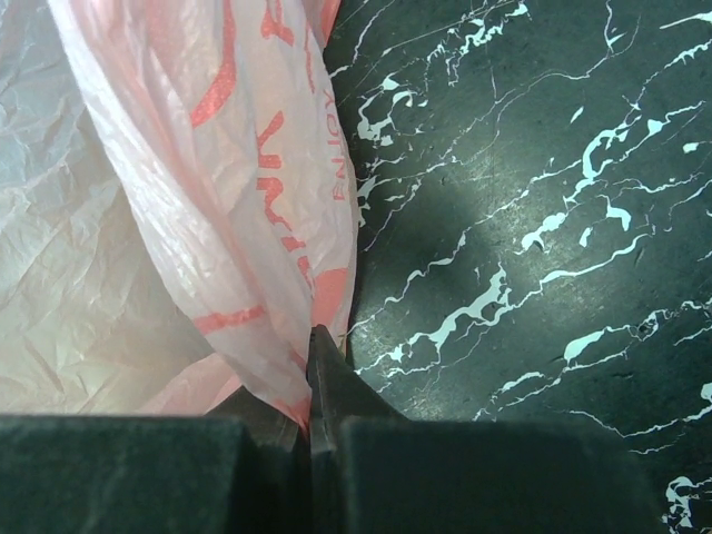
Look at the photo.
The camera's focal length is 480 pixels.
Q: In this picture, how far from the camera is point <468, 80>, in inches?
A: 11 inches.
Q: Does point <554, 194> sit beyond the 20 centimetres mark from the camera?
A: Yes.
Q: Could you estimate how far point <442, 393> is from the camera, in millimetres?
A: 318 millimetres.
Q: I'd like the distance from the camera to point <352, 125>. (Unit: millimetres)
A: 309 millimetres.
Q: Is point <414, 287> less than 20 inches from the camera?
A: Yes.
